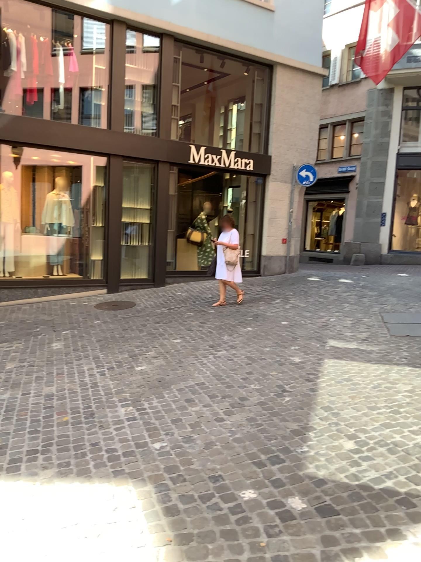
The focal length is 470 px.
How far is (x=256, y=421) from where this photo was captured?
3393mm

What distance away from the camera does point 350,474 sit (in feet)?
8.67

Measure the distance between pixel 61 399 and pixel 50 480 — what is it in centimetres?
132

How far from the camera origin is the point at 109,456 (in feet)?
9.76

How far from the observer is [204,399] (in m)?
3.88

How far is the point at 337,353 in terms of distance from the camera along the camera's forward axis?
4.94 metres

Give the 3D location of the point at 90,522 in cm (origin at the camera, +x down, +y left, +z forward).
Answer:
(121, 61, 233)

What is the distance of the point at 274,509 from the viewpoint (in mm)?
2371

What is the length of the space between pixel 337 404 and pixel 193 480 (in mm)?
1452

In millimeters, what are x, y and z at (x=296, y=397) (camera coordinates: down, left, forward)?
(964, -692, 3807)

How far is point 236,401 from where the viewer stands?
12.4ft

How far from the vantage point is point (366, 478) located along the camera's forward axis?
259 cm

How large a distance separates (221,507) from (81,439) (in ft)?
4.13

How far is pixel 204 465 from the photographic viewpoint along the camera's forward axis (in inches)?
111

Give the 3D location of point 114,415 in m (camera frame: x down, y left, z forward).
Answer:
(1.05, 0.76, 3.62)
